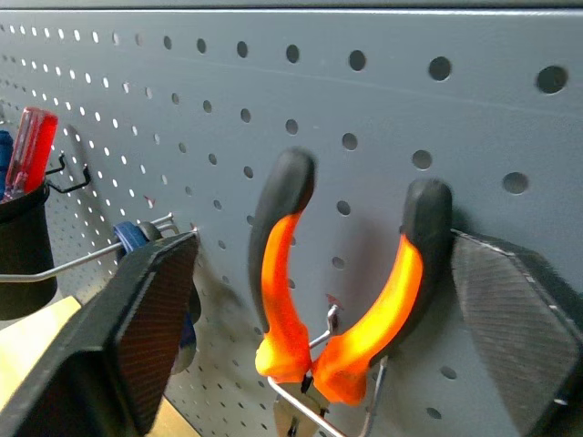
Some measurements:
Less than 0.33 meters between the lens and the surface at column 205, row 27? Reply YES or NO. YES
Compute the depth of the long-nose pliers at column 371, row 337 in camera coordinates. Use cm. ~11.0 centimeters
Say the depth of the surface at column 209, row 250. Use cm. ~19.9 centimeters
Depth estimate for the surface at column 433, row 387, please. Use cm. ~13.1 centimeters
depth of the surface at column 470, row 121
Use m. ~0.093 meters
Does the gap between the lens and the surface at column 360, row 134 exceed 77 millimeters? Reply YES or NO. YES
